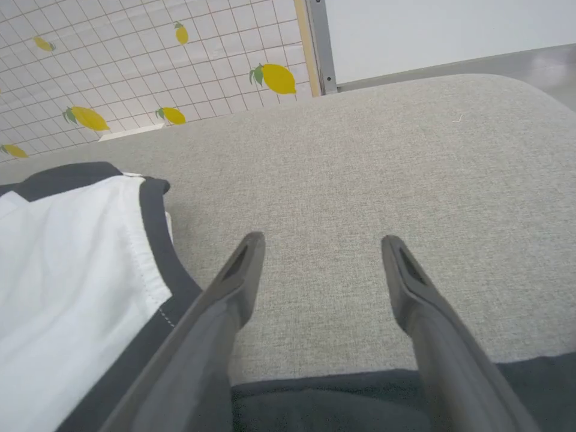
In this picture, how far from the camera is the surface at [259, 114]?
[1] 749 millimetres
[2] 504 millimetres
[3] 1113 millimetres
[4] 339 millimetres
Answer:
4
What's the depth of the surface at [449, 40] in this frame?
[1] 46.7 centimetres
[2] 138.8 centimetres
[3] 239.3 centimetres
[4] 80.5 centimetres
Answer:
4
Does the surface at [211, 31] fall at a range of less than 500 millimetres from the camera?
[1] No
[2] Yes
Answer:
1
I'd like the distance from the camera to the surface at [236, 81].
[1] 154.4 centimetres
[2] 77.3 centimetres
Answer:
2
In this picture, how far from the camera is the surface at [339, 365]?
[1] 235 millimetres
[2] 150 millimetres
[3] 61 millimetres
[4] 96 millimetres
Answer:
2
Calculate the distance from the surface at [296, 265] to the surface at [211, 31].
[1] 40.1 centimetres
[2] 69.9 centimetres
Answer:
2
